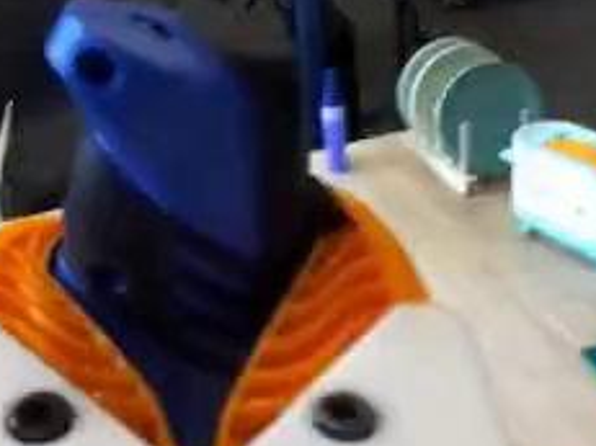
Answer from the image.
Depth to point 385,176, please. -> Around 37.3 inches.
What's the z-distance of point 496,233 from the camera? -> Around 34.0 inches.
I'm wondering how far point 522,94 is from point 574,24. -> Around 102.1 inches.
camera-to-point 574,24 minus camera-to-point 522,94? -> Around 95.4 inches.
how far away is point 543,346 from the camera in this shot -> Around 29.1 inches.
